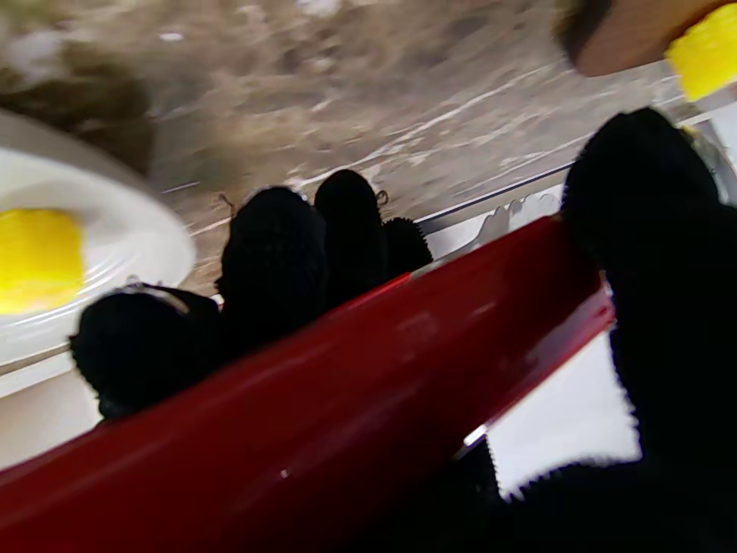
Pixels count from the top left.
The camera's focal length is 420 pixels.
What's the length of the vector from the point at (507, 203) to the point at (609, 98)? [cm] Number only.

21.2

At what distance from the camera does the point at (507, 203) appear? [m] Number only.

0.538

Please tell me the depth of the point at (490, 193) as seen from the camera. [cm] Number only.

47.2

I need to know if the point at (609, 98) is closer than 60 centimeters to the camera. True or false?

True

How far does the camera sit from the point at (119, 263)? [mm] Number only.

223

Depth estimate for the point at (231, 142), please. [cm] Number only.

19.4

